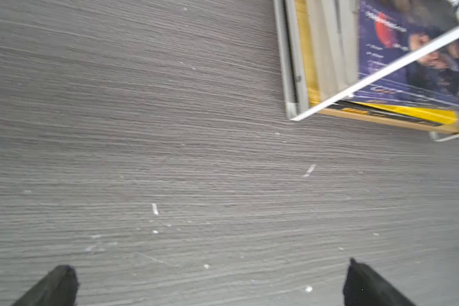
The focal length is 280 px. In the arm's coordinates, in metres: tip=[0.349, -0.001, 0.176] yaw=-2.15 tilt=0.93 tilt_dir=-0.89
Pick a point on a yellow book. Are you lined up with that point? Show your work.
Yellow book: pixel (439, 117)
Spot straight below the gripper: (132, 263)
Error right in the picture ≈ 0.367 m
Error up in the picture ≈ 0.157 m
Picture right, in the arm's axes = (cos(yaw), sin(yaw)) = (cos(-2.15), sin(-2.15)) = (-0.547, -0.837)
Picture up, in the arm's axes = (-sin(yaw), cos(yaw)) = (0.837, -0.547)
Move = error right × picture right + error up × picture up = 0.367 × (-0.547, -0.837) + 0.157 × (0.837, -0.547) = (-0.069, -0.393) m
Goal = tip + move = (0.349, -0.001) + (-0.069, -0.393) = (0.280, -0.394) m
Length of the move = √((-0.069)² + (-0.393)²) = 0.399 m
Lined up (within 0.02 m)? 0.399 ≥ 0.02, so no
